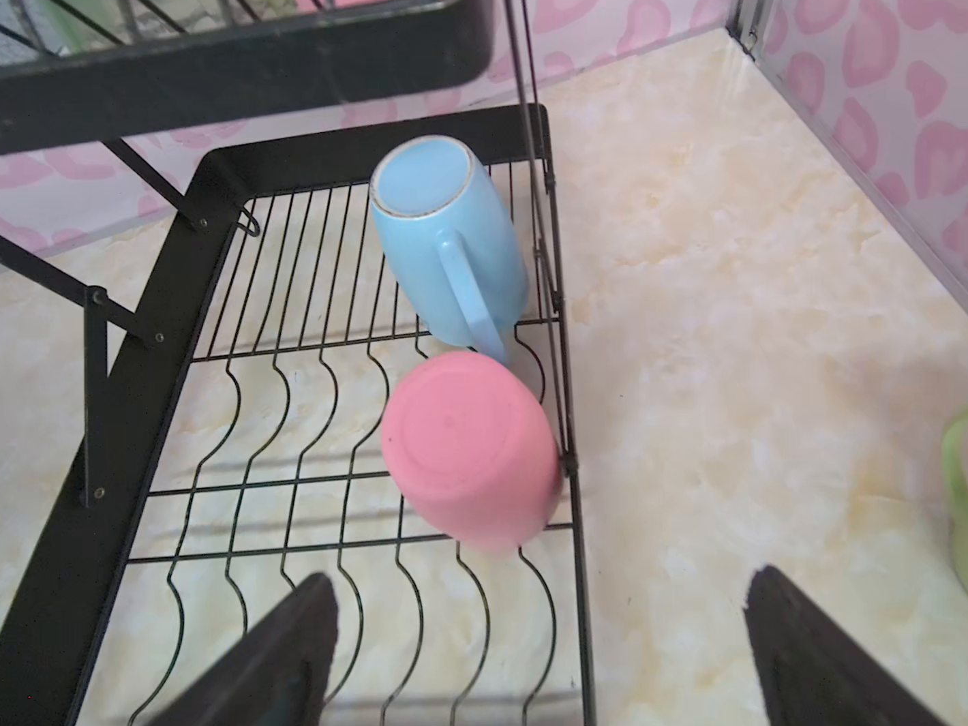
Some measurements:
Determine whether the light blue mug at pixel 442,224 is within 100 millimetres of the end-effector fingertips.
No

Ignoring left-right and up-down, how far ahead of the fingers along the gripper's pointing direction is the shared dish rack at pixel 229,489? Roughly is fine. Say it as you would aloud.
One hundred fifty-eight millimetres

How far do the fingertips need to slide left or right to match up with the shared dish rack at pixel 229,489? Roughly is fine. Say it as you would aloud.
Two hundred millimetres to the left

